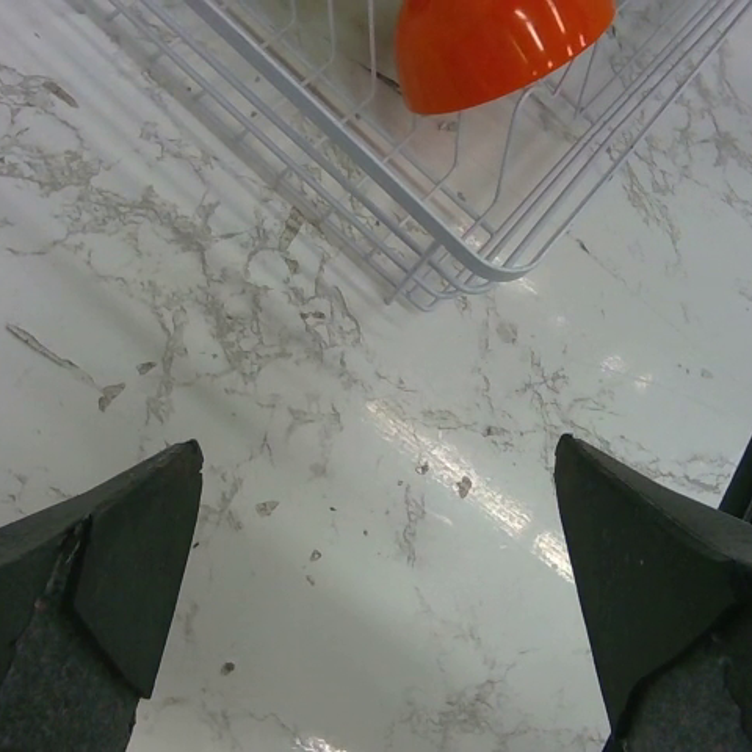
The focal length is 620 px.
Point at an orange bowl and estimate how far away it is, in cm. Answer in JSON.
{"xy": [466, 54], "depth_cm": 27.4}
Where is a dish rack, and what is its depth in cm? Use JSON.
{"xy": [448, 204], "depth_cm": 36.3}
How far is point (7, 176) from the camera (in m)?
0.30
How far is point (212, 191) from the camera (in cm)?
32.7
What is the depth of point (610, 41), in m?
0.43
